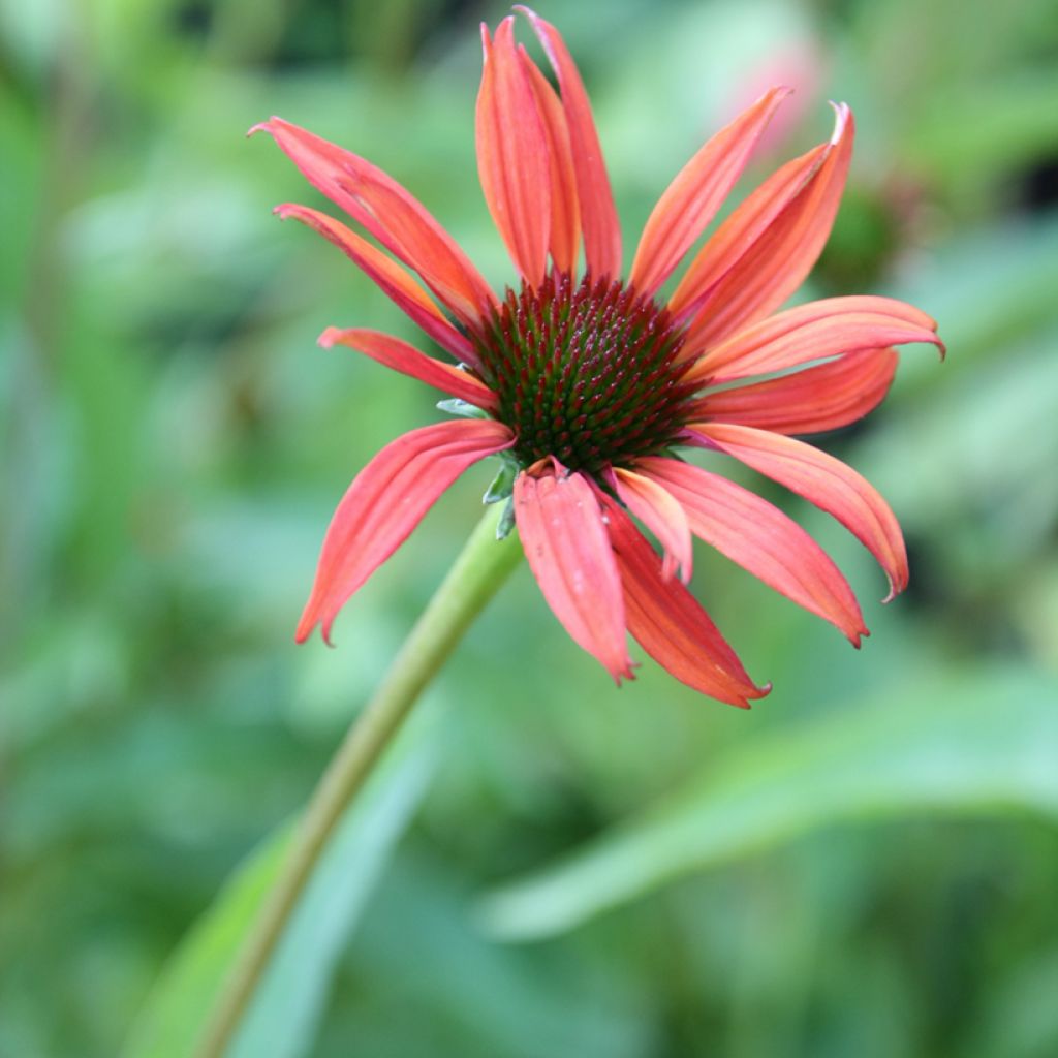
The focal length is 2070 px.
1. Checking: how far is the pollen disc floret at <584, 371> from my camera right now? Give it in meters. Digits only.
0.246
2. Between the drooping petal at <584, 157> and the flower head at <617, 367>, how far is it? Give it in meters. Digits only.
0.025
3. depth from camera for the drooping petal at <584, 157>
Give it in meters. Digits only.
0.247
4. What depth would a depth sensor at the camera report for the flower head at <617, 367>? Give it in meters. Digits only.
0.248
5. What's the camera depth reading for pixel <581, 622>? Give it in meters. Digits only.
0.206
6. What is the depth value of pixel <501, 523>? Give it in meters. Digits only.
0.223
